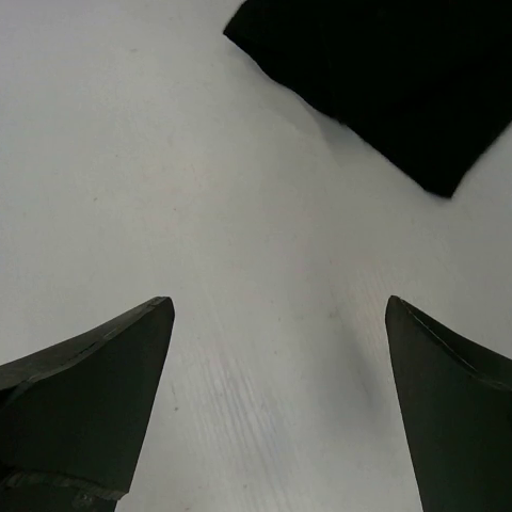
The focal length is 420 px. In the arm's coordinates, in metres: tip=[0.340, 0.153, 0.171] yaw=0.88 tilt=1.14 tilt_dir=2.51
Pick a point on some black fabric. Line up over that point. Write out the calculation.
Black fabric: at (429, 77)
Where the gripper would land: (316, 339)
Gap right in the image ≈ 0.087 m
Gap up in the image ≈ 0.186 m
Image right, in the arm's axes = (cos(yaw), sin(yaw)) = (cos(0.88), sin(0.88)) = (0.637, 0.771)
Image up, in the arm's axes = (-sin(yaw), cos(yaw)) = (-0.771, 0.637)
Move = gap right × image right + gap up × image up = 0.087 × (0.637, 0.771) + 0.186 × (-0.771, 0.637) = (-0.088, 0.186) m
Target = tip + move = (0.340, 0.153) + (-0.088, 0.186) = (0.252, 0.339) m
Length of the move = √((-0.088)² + 0.186²) = 0.206 m
Lined up before moving (within 0.02 m)? 0.206 ≥ 0.02, so no
